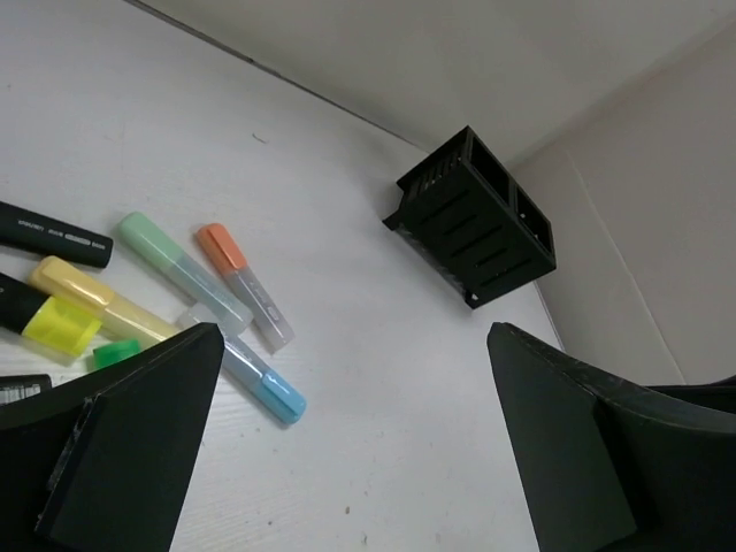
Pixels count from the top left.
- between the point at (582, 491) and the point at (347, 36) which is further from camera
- the point at (347, 36)
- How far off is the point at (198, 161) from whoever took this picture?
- around 40.6 centimetres
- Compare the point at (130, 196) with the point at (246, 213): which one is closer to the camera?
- the point at (130, 196)
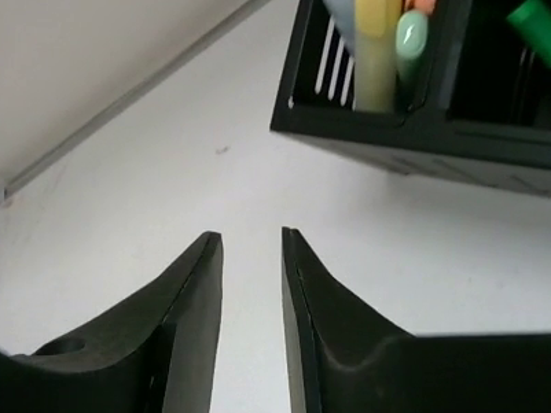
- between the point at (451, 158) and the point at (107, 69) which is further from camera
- the point at (107, 69)
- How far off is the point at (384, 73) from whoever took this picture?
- around 28.6 centimetres
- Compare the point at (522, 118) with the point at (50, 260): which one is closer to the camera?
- the point at (522, 118)
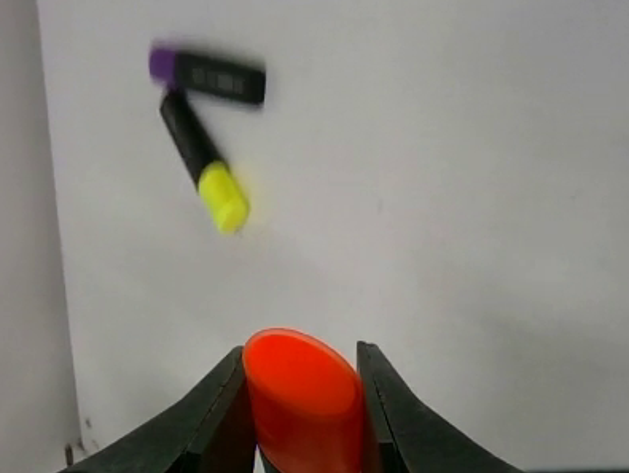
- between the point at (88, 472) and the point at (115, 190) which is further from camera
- the point at (115, 190)
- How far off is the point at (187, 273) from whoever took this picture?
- around 44.8 centimetres
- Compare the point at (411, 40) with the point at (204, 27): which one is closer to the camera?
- the point at (411, 40)
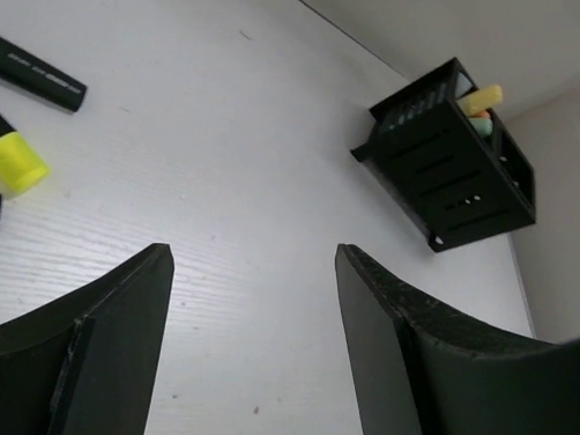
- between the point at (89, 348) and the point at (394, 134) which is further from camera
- the point at (394, 134)
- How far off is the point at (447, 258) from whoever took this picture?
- around 63.0 centimetres
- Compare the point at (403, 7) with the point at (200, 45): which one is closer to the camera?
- the point at (200, 45)
